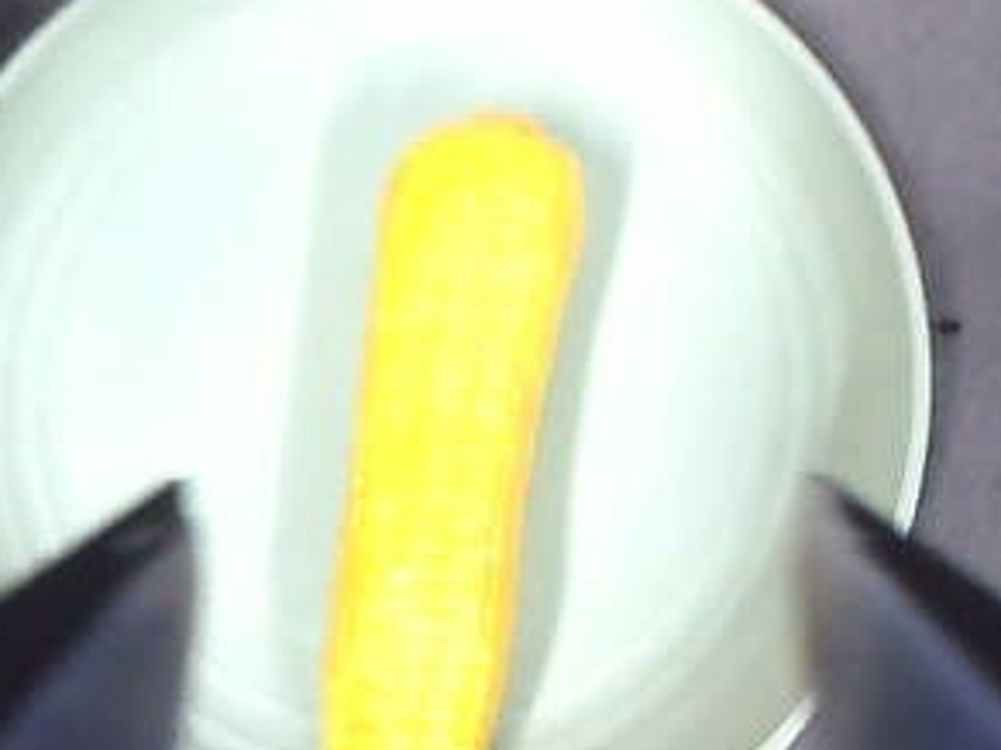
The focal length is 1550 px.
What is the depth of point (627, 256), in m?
0.323
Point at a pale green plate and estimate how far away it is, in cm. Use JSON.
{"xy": [125, 307], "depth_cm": 32.3}
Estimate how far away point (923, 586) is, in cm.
11.0
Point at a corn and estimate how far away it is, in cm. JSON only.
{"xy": [479, 242], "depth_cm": 28.5}
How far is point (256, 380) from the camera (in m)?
0.319
